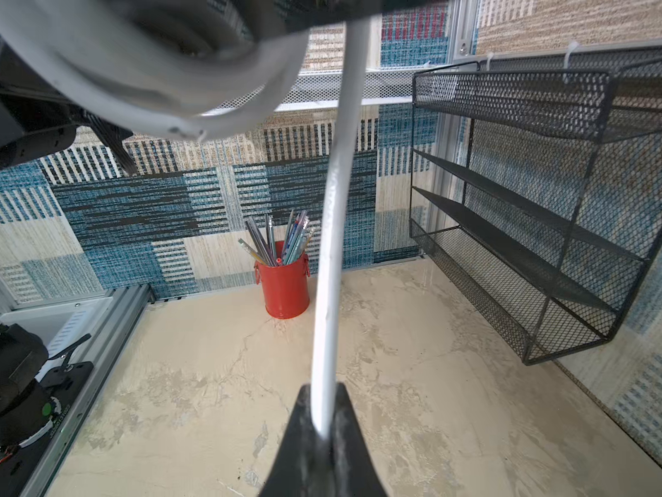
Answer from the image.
[request] Depth of the red pen cup at pixel x=286, y=280 from the viewer (inches)? Just the number.
[reply] 20
[request] Can you tell how far the surface at x=287, y=338 is from the camera (inches)? Just the number.
[reply] 20
[request] the depth at the surface at x=200, y=161 (inches)? Just the number.
[reply] 23
[request] Which is further off, the surface at x=247, y=481 or the surface at x=33, y=285?
[reply] surface at x=33, y=285
[request] Could you estimate how far the surface at x=465, y=142 is from the camera (inches)? Just the number.
[reply] 23
[request] Determine whether the surface at x=271, y=312 is located at a distance greater than 9 inches from the camera. (Y/N)
[reply] Y.
[request] What's the z-distance of the surface at x=82, y=265 from the camera (inches)? Just the number.
[reply] 24
